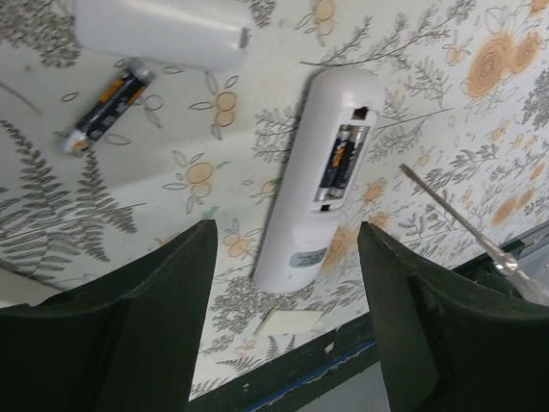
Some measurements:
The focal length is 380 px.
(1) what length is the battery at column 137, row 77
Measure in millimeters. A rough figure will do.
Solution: Around 41 mm
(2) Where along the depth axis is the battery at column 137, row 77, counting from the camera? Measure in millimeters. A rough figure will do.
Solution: Around 134 mm
